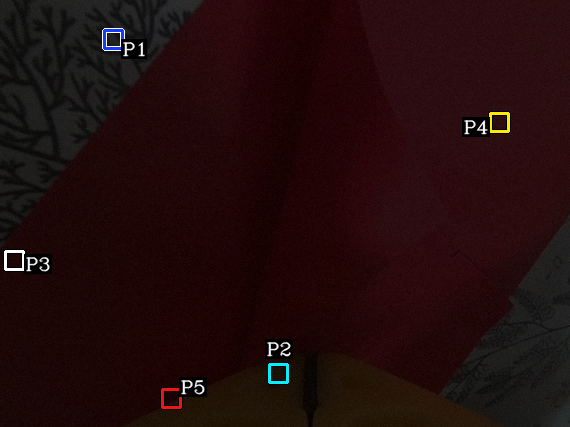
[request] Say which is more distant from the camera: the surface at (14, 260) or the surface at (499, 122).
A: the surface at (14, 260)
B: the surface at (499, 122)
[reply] B
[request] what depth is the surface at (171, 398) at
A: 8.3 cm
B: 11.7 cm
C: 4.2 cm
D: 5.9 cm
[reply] A
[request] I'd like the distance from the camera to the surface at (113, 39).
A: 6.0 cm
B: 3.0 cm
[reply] A
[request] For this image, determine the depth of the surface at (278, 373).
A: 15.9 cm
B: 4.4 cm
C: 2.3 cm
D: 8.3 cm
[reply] D
